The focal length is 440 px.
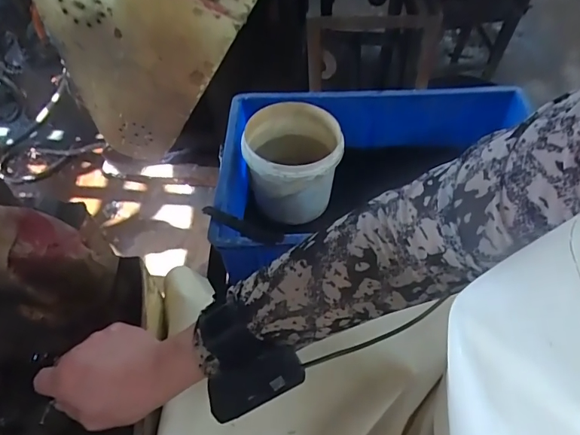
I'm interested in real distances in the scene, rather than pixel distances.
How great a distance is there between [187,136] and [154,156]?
18.2cm

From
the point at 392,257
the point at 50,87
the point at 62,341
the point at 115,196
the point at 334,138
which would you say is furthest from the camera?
the point at 50,87

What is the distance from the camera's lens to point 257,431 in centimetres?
40.9

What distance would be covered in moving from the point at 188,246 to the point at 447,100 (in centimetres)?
103.5

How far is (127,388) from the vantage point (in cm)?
35.7

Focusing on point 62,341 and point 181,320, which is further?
point 62,341

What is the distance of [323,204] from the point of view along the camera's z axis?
2.500 ft

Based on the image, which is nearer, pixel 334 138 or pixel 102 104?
pixel 334 138

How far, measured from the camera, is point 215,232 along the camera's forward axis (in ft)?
1.994

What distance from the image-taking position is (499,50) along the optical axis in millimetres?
1884

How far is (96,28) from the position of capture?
1.180 metres

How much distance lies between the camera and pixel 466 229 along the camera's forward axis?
260mm

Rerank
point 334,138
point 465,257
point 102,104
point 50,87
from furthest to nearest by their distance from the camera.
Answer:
point 50,87, point 102,104, point 334,138, point 465,257

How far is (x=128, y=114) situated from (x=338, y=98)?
883 millimetres

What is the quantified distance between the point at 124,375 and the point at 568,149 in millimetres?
346

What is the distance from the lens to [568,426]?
0.560 feet

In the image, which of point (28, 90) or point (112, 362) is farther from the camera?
point (28, 90)

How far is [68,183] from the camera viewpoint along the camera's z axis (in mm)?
1765

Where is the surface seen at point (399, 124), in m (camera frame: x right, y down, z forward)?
(0.212, -0.180, 0.850)

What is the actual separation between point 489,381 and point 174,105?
1.345 metres

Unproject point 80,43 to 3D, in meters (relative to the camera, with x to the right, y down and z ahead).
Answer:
(-0.586, -0.489, 1.232)

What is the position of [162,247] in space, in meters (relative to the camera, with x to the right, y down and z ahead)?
(-0.456, 0.106, 1.569)
